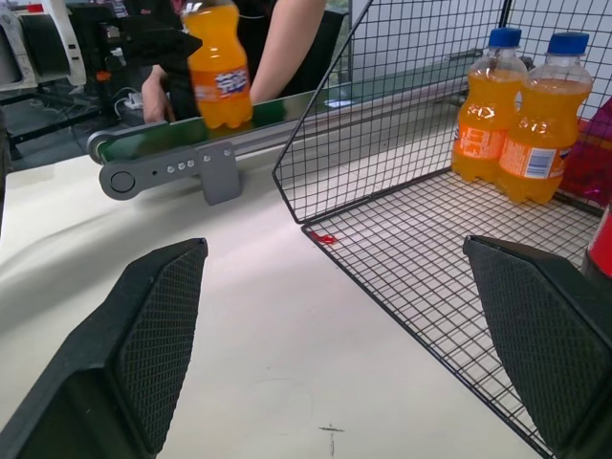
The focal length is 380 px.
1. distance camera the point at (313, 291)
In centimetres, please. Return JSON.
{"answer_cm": 31.5}
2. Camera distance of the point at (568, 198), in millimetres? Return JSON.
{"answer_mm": 390}
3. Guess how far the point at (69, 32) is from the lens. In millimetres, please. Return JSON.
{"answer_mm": 304}
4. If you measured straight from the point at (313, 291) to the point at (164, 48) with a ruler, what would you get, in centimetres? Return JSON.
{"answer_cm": 25.9}
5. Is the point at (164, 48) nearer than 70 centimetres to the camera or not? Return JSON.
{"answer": true}
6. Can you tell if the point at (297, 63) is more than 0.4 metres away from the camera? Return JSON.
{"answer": true}
